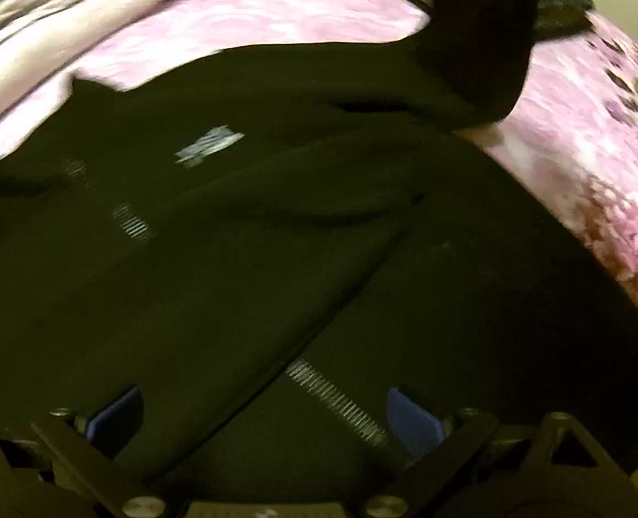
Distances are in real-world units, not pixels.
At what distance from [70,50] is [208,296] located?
1.423 ft

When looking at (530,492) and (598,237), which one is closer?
(530,492)

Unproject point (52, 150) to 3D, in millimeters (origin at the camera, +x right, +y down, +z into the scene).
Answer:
(-272, -122, 359)

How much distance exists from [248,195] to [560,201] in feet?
1.121

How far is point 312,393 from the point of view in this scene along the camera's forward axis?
0.900 ft

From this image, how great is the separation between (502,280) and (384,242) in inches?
4.15

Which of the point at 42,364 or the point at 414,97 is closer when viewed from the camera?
the point at 42,364

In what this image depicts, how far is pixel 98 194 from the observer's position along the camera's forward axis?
0.336m

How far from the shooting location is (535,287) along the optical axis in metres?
0.322

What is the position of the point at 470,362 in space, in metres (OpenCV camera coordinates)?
(0.115, 0.074, 0.290)

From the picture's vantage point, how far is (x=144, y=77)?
1.519ft

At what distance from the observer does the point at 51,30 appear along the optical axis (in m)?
0.414

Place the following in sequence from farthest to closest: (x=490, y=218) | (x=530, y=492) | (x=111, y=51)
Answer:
1. (x=111, y=51)
2. (x=490, y=218)
3. (x=530, y=492)

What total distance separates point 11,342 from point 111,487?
29.5 centimetres

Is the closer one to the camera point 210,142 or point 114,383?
point 114,383

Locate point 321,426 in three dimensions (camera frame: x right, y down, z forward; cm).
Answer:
(0.4, 11.2, 26.4)

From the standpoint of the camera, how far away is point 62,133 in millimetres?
371

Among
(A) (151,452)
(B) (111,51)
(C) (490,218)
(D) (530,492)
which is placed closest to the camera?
(D) (530,492)

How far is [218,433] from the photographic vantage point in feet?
0.836

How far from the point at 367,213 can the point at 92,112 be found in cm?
31.2

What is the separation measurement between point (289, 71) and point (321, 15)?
0.743 ft

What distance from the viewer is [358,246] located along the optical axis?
1.058 ft

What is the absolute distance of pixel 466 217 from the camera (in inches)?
13.68
